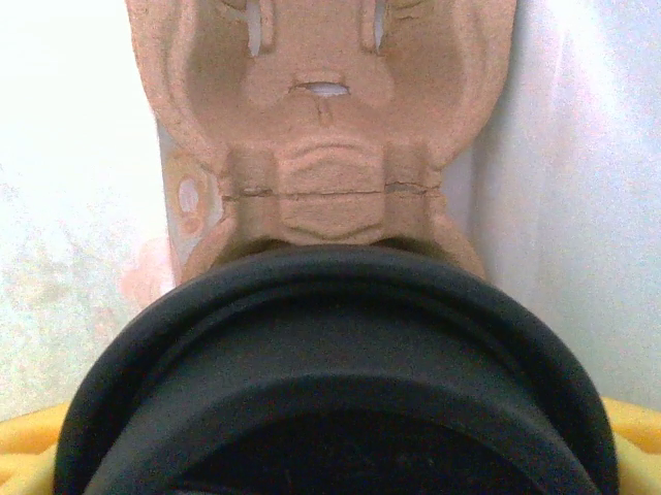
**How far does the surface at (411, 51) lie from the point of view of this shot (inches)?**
5.0 inches

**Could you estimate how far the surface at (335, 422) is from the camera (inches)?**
2.1 inches

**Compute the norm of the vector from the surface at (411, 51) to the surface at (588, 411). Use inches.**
4.3 inches

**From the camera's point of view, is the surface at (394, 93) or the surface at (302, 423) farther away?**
the surface at (394, 93)

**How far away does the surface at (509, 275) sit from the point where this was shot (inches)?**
6.7 inches

